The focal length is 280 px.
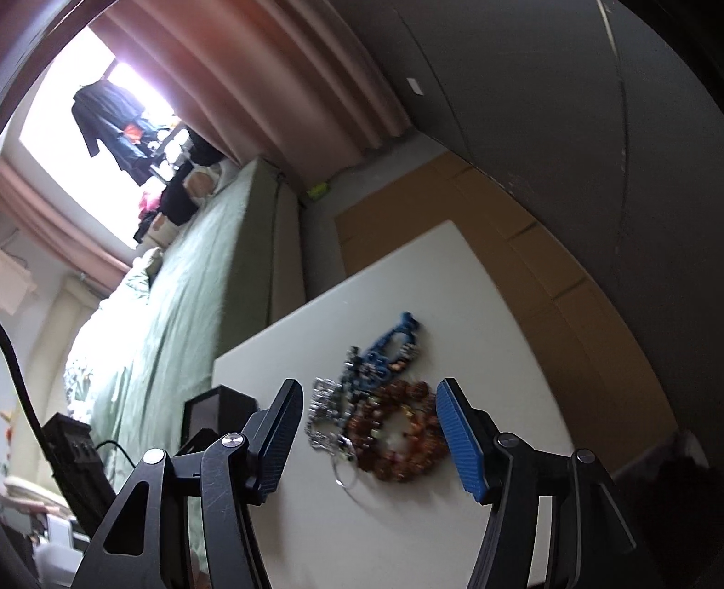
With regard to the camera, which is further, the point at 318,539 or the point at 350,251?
the point at 350,251

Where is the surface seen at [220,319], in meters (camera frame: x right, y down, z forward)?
(-0.295, 0.048, 0.539)

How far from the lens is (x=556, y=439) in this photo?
14.1cm

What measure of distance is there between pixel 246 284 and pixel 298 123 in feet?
3.38

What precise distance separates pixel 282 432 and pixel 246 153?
1.60 m

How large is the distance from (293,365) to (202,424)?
0.16 m

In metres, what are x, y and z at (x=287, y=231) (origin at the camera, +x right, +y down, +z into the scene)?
(-0.306, -0.262, 1.124)

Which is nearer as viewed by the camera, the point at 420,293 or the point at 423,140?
the point at 420,293

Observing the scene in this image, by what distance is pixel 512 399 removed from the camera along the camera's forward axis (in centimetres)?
17.7

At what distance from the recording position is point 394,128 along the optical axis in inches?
53.60

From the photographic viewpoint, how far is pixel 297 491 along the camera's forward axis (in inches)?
8.97

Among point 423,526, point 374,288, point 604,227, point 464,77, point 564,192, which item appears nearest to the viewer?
point 423,526

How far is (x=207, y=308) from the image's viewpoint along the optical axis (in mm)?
579

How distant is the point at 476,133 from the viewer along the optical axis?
2.544 feet

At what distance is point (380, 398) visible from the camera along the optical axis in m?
0.22

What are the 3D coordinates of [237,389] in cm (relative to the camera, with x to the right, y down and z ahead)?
(-17.8, 13.3, 36.0)

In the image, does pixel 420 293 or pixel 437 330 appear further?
pixel 420 293

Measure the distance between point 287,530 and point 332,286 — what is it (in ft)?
2.97

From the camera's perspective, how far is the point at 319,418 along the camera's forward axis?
262mm

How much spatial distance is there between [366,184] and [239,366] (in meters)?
1.21

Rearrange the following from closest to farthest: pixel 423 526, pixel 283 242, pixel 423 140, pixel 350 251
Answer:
1. pixel 423 526
2. pixel 283 242
3. pixel 350 251
4. pixel 423 140

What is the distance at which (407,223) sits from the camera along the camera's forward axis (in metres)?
1.03

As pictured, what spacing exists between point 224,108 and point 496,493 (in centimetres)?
165.0
